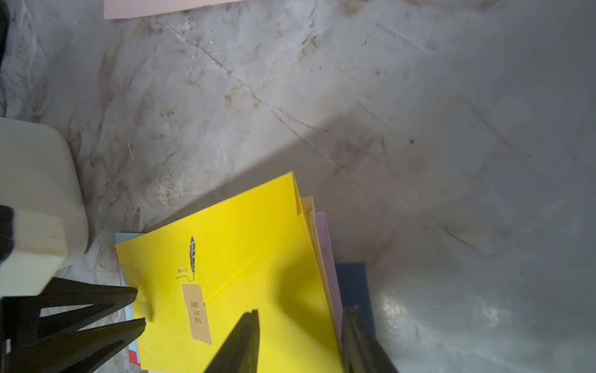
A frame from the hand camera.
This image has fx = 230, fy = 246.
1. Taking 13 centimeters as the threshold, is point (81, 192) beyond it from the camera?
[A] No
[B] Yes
[B] Yes
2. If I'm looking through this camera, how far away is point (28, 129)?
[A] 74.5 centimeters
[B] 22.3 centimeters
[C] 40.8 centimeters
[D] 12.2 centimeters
[B] 22.3 centimeters
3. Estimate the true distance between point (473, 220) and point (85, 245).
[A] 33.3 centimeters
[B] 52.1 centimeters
[A] 33.3 centimeters
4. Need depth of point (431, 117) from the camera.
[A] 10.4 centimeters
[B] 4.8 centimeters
[A] 10.4 centimeters
